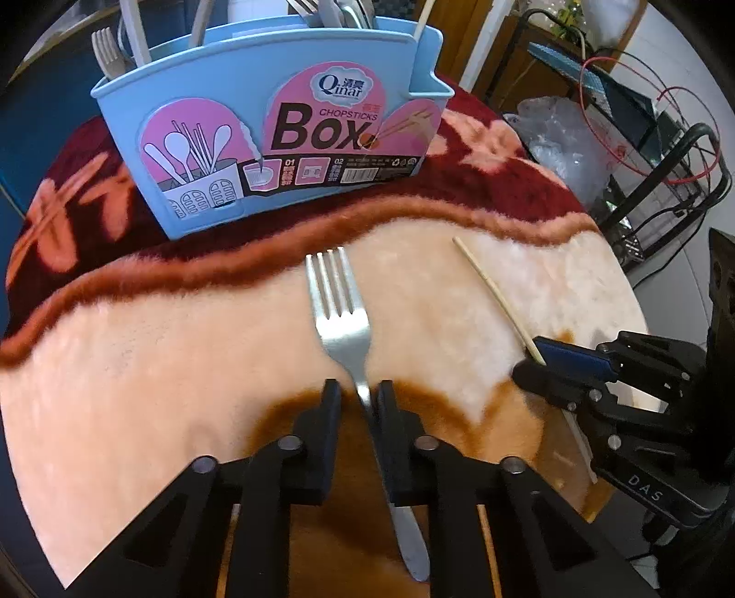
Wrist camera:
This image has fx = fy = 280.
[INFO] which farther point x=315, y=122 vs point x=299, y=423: Point x=315, y=122
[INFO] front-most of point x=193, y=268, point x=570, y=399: Point x=570, y=399
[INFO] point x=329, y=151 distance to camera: 13.4 cm
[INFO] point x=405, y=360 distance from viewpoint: 13.2 cm
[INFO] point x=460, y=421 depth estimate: 12.5 cm
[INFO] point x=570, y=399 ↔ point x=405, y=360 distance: 8.5 cm
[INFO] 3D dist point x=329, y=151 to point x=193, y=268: 9.6 cm
